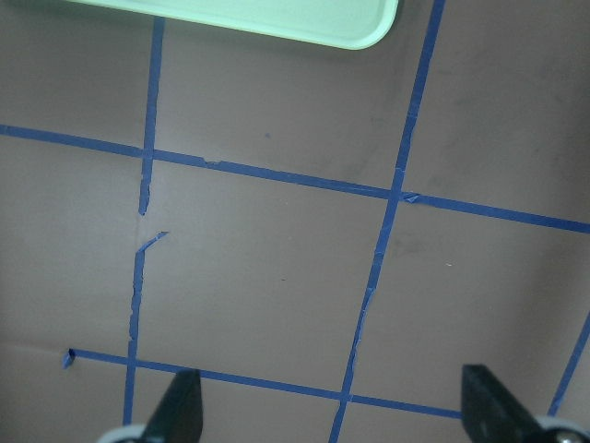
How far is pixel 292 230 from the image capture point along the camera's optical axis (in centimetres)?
43.3

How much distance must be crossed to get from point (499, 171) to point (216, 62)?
0.940 ft

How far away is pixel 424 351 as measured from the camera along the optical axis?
18.42 inches

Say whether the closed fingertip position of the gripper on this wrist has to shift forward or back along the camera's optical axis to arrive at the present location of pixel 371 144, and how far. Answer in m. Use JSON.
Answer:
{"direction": "forward", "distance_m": 0.248}

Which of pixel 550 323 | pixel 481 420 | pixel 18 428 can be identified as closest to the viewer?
pixel 481 420

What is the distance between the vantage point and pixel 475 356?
0.469 meters

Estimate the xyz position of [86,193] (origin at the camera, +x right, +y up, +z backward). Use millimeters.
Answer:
(-210, 30, -428)

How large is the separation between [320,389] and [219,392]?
0.115 metres

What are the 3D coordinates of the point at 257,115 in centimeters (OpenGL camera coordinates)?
(-3.6, 10.1, -40.4)

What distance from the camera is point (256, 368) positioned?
479mm

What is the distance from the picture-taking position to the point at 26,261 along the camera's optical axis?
45.0 centimetres

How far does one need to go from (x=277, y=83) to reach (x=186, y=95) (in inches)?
3.36

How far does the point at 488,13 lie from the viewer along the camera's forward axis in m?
0.375

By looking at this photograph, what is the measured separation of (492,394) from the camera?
123mm

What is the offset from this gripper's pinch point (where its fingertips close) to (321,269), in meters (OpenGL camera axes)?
(0.014, 0.010, -0.284)

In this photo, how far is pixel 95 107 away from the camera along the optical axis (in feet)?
1.328

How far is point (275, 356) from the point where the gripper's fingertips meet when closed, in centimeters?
32.8

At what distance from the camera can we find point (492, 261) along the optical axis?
0.438 metres

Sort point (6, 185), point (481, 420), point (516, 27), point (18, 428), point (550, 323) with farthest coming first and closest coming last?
point (18, 428) > point (550, 323) > point (6, 185) > point (516, 27) > point (481, 420)

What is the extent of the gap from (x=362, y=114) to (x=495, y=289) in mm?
229

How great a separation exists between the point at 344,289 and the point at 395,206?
102 millimetres

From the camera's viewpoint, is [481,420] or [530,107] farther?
[530,107]

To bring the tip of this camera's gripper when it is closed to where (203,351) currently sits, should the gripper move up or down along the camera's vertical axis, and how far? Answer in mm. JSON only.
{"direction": "down", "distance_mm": 84}

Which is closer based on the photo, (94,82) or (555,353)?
(94,82)

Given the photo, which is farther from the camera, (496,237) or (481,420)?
(496,237)

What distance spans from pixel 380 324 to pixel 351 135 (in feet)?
0.667

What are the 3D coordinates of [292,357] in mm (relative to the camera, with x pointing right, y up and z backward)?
(-4, -149, -474)
